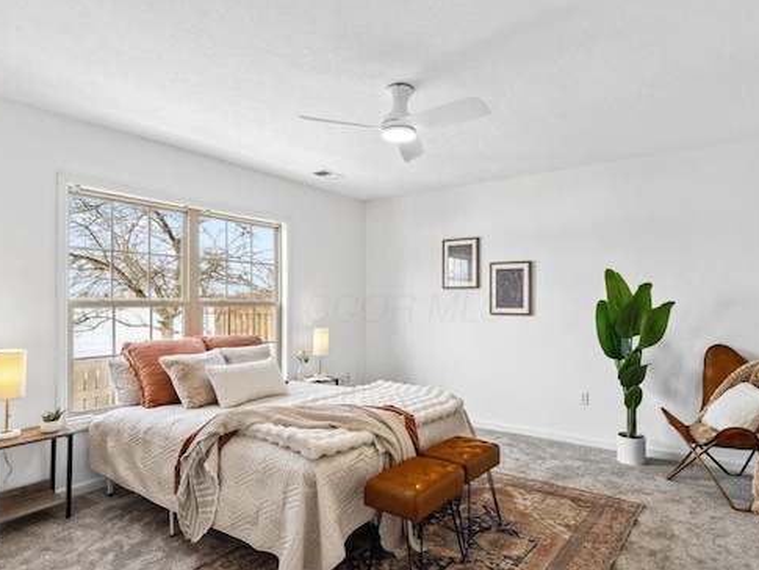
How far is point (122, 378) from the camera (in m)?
3.38
